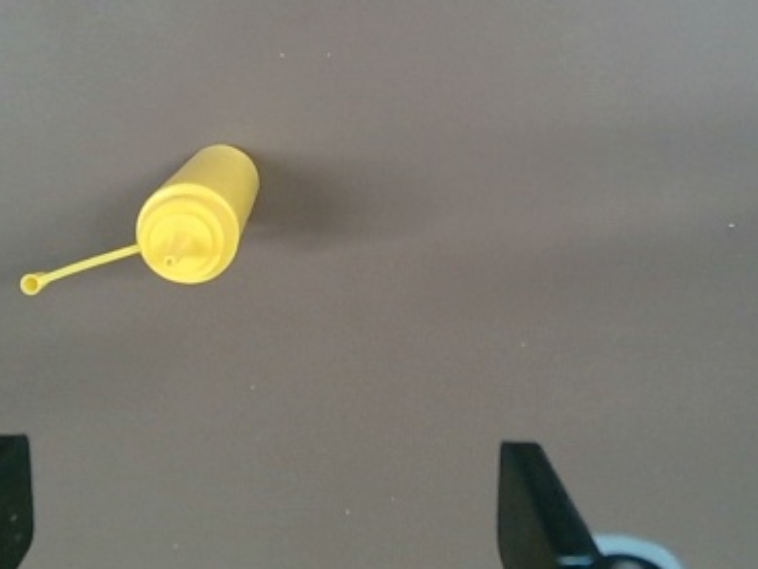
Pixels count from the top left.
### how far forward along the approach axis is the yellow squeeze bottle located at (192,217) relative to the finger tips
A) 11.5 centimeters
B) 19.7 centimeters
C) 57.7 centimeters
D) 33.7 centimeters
B

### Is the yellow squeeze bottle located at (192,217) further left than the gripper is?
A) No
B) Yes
B

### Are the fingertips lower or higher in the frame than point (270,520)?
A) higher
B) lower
A

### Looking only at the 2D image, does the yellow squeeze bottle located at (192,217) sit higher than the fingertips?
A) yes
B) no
A

